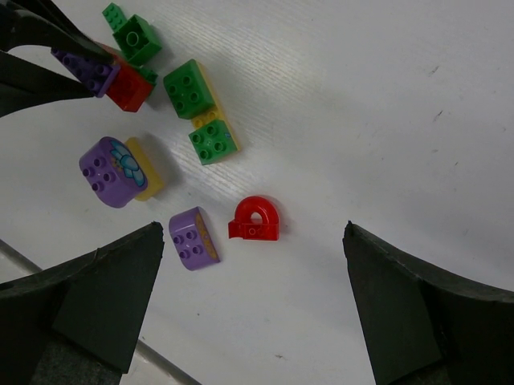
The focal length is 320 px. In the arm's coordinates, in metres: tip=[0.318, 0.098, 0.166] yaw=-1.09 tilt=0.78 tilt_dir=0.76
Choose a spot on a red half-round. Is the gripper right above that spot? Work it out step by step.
Red half-round: at (255, 218)
Spot straight below the gripper: (303, 189)
Gap right in the image: about -0.047 m
Gap up in the image: about -0.031 m
Image right, in the arm's axes = (cos(yaw), sin(yaw)) = (cos(-1.09), sin(-1.09)) = (0.462, -0.887)
Image up, in the arm's axes = (-sin(yaw), cos(yaw)) = (0.887, 0.462)
Move = gap right * image right + gap up * image up = -0.047 * (0.462, -0.887) + (-0.031) * (0.887, 0.462) = (-0.049, 0.027) m
Goal = tip + move = (0.318, 0.098) + (-0.049, 0.027) = (0.269, 0.125) m
Distance to move = sqrt((-0.049)^2 + 0.027^2) = 0.056 m
Lined up (within 0.02 m)? 0.056 >= 0.02, so no
